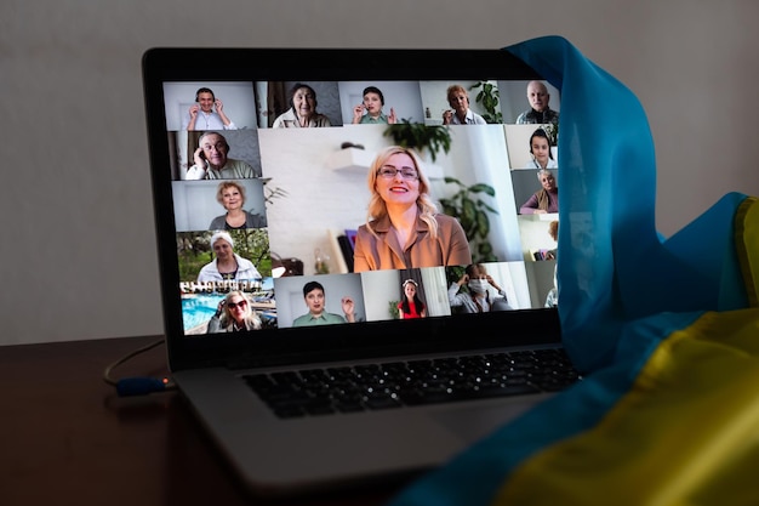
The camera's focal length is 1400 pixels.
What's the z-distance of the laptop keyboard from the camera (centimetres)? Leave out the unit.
95.2

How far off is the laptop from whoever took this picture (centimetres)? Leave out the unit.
109.7

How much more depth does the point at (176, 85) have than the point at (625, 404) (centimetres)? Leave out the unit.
29.7

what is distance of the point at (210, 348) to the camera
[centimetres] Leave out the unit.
104.4

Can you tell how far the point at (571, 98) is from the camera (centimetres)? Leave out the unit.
109.7

